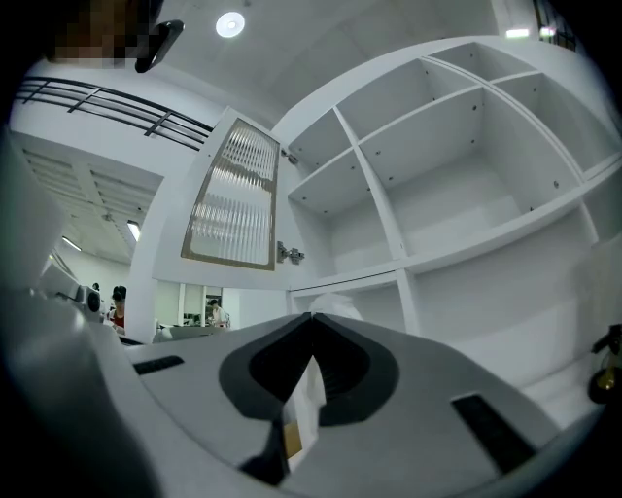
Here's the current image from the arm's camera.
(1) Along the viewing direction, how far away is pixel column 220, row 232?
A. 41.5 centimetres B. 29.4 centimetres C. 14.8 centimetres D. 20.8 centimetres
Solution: B. 29.4 centimetres
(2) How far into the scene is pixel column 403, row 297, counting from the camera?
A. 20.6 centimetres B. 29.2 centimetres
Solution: A. 20.6 centimetres
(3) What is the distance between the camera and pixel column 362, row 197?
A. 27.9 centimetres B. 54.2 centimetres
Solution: B. 54.2 centimetres
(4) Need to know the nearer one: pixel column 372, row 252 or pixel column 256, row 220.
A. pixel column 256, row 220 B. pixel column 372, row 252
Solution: A. pixel column 256, row 220
